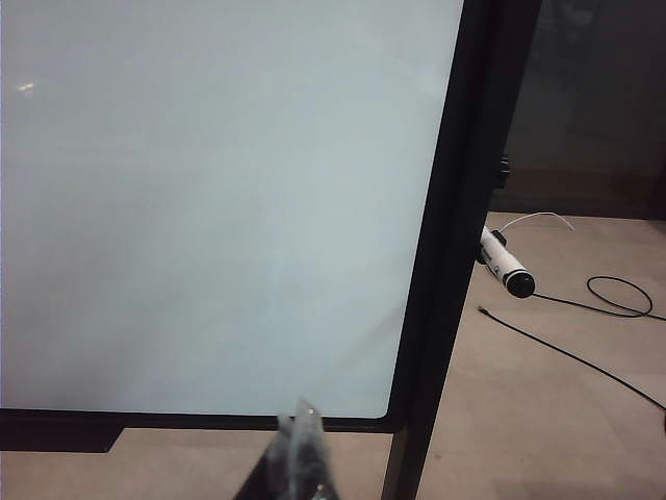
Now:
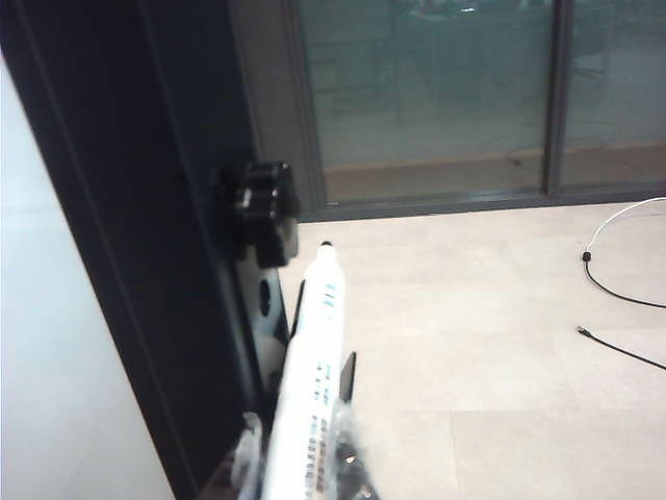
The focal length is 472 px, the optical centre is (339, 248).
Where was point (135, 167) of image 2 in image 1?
[490, 147]
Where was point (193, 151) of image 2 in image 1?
[504, 144]
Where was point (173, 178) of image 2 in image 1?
[499, 151]
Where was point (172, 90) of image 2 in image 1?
[509, 128]
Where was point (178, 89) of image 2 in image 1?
[508, 128]
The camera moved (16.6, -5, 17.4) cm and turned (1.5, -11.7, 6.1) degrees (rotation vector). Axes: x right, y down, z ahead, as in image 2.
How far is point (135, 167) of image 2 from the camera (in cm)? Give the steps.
In image 1: (490, 147)
Lens distortion: small
Without the rotation = (490, 147) rotated by (-1.5, 11.7, -6.1) degrees = (591, 129)
Disparity in x = 591 − 135 = 456 px
Pixels from centre = 591 − 339 = 252 px
Depth = (focal length × move right − pixels from centre × move ahead) / disparity = (472 × 16.6 − 252 × 17.4) / 456 = (7835.2 − 4384.8) / 456 = 3450.4 / 456 = 7.6 cm
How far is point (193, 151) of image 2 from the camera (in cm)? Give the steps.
In image 1: (504, 144)
Lens distortion: small
Without the rotation = (504, 144) rotated by (-1.5, 11.7, -6.1) degrees = (607, 124)
Disparity in x = 607 − 193 = 414 px
Pixels from centre = 607 − 339 = 268 px
Depth = (focal length × move right − pixels from centre × move ahead) / disparity = (472 × 16.6 − 268 × 17.4) / 414 = (7835.2 − 4663.2) / 414 = 3172 / 414 = 7.7 cm
